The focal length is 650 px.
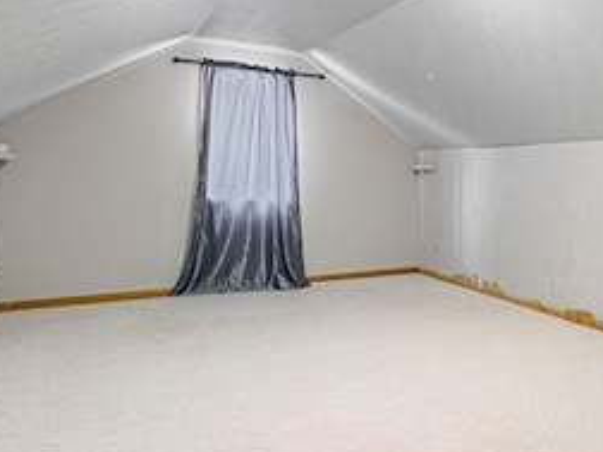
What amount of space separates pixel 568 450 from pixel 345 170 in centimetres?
395

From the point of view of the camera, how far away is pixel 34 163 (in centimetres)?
509

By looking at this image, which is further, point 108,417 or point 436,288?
point 436,288

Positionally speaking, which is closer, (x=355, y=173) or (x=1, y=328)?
(x=1, y=328)

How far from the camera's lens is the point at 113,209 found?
529cm

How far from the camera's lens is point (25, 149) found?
5067 mm

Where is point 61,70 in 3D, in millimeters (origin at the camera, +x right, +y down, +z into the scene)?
(-1219, -846, 3742)

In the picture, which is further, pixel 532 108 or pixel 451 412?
pixel 532 108

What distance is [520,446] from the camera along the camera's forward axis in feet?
7.41

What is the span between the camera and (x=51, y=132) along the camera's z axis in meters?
5.13

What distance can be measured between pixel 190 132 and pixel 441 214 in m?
2.22

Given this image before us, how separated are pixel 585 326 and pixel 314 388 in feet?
6.26

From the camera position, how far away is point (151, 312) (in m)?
4.86

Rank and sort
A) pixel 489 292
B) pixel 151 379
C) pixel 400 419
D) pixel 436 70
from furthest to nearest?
pixel 489 292
pixel 436 70
pixel 151 379
pixel 400 419

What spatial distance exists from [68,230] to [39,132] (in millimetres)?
725

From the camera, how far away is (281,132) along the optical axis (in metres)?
5.55

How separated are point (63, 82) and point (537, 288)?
333 cm

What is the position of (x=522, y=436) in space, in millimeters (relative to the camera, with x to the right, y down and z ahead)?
(811, 757, 2335)

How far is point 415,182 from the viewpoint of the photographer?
6.10 meters

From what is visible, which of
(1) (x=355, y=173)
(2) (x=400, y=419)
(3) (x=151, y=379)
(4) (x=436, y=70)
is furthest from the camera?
(1) (x=355, y=173)

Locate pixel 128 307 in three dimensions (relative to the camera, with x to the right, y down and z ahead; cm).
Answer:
(-114, 54, 506)

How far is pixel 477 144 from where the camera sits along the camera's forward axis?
16.5 feet

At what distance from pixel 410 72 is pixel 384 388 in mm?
2279
